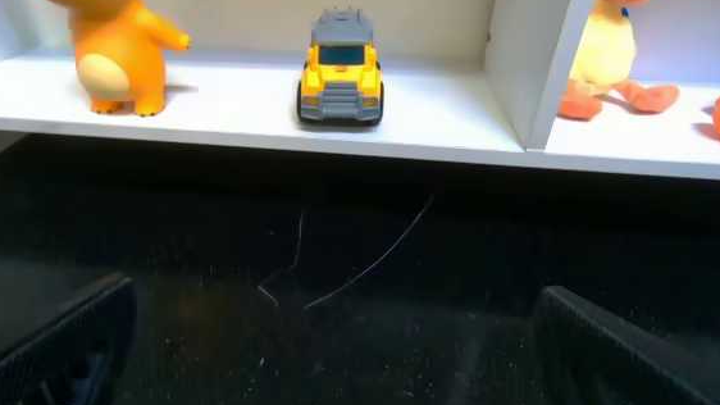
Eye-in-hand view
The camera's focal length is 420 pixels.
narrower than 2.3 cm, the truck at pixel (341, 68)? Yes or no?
No
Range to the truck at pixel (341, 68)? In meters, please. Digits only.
0.284
